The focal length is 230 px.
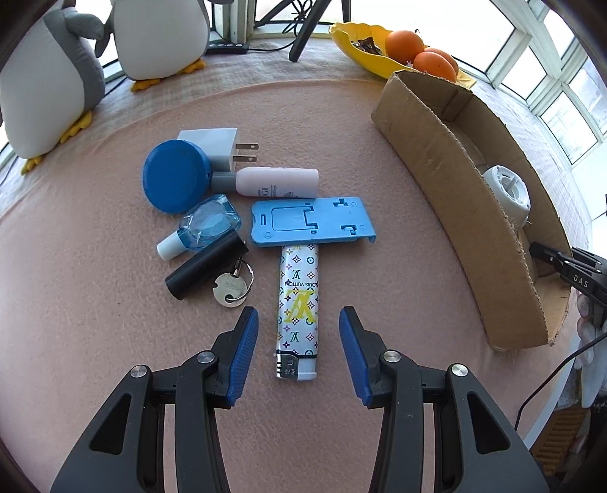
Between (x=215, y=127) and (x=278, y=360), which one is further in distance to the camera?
(x=215, y=127)

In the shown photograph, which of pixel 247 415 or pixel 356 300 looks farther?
pixel 356 300

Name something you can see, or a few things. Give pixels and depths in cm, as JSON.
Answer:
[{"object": "long patterned lighter", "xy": [298, 300], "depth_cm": 12.7}]

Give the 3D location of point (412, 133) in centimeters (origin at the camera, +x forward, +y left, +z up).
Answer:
(15.6, -9.2, 9.7)

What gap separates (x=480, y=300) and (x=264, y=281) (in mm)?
170

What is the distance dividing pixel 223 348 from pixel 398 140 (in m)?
0.204

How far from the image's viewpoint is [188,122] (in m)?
0.175

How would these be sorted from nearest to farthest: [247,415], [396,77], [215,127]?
[247,415] → [396,77] → [215,127]

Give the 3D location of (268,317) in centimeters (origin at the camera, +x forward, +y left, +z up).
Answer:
(13.2, 1.8, -3.8)

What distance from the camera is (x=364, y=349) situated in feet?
0.267

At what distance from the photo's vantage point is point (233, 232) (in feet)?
0.410

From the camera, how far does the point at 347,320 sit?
10.3 cm

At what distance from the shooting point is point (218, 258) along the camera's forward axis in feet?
0.407

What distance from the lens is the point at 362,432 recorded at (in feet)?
0.370

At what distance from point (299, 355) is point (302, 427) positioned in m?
0.050

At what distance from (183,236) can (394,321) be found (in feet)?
0.471

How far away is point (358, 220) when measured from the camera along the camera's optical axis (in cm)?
14.6

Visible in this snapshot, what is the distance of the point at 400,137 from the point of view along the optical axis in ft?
0.571
